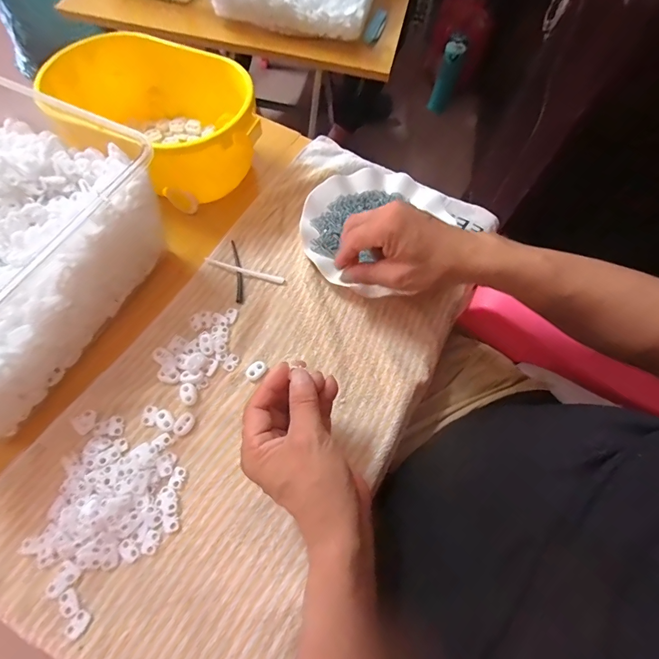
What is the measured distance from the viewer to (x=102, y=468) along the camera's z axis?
335 millimetres

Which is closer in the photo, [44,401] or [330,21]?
[44,401]

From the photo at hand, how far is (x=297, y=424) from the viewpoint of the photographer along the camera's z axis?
27.1cm

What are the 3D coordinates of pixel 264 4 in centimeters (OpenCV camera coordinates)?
(-10.6, -52.8, 60.6)

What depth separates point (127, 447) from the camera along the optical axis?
1.144ft

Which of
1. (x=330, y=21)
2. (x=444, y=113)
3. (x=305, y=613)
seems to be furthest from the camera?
(x=444, y=113)

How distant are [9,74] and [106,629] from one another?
78.32 inches

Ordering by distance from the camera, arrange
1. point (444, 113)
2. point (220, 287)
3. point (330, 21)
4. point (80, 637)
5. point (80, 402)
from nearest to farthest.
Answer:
point (80, 637), point (80, 402), point (220, 287), point (330, 21), point (444, 113)

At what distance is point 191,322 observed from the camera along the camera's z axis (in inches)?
15.82

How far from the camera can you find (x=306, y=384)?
0.29 metres

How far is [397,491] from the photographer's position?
14.95 inches

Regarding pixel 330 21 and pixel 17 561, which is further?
pixel 330 21

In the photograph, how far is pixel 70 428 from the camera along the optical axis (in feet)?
1.16

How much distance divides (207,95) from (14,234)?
29.1 centimetres

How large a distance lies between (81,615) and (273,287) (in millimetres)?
331

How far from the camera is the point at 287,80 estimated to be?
1.16 metres

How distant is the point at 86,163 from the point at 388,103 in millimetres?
1244

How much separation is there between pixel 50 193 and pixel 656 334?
23.00 inches

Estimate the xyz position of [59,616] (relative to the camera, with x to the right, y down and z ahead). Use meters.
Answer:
(-0.210, 0.222, 0.290)

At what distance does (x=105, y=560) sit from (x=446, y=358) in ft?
1.24

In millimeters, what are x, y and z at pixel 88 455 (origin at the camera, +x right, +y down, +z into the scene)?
(-217, 113, 336)

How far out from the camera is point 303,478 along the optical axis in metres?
0.25

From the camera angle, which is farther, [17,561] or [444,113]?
[444,113]
